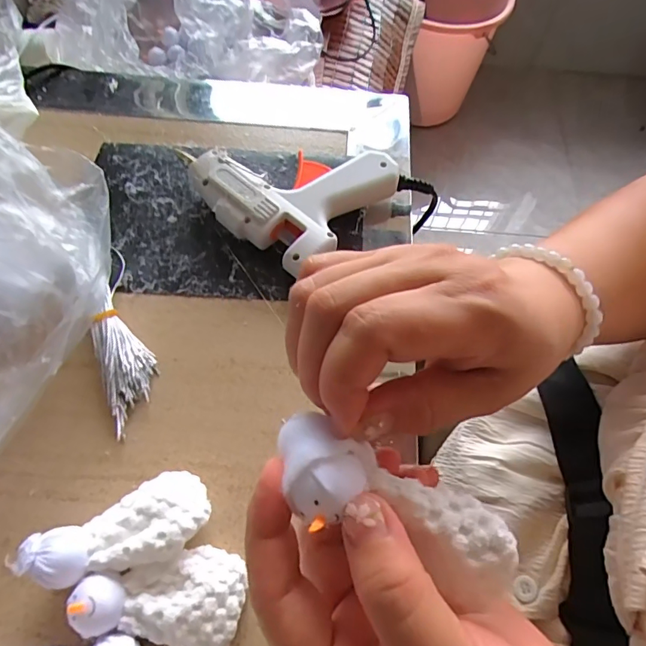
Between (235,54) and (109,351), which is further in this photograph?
(235,54)

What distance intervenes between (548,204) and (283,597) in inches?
53.78

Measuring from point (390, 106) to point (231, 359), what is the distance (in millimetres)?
264

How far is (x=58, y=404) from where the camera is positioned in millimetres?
270

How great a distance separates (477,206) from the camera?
218.2 cm

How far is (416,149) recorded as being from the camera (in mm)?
1332

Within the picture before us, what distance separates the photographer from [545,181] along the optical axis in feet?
4.291

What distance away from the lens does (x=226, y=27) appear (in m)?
0.586

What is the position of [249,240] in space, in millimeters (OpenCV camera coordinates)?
(-50, -56, 316)

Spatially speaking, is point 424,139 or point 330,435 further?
point 424,139

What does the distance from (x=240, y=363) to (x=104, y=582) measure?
0.128 meters

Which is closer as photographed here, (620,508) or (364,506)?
(364,506)

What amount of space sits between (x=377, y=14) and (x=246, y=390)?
91.6 centimetres

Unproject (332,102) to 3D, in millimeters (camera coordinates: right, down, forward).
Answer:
(9, -191, 404)

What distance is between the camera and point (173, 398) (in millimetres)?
271

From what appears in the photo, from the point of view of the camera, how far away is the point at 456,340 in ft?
0.472

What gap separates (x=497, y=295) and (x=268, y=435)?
162 millimetres

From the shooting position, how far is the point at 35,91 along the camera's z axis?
38.6 cm

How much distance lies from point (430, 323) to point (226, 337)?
0.178 meters

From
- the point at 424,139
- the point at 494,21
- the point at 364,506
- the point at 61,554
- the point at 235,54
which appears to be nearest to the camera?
the point at 364,506

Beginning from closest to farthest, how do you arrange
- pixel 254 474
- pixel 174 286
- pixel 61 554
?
1. pixel 61 554
2. pixel 254 474
3. pixel 174 286

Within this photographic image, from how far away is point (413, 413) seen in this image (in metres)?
0.155

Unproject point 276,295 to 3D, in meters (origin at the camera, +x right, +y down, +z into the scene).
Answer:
(-0.030, -0.018, 0.305)
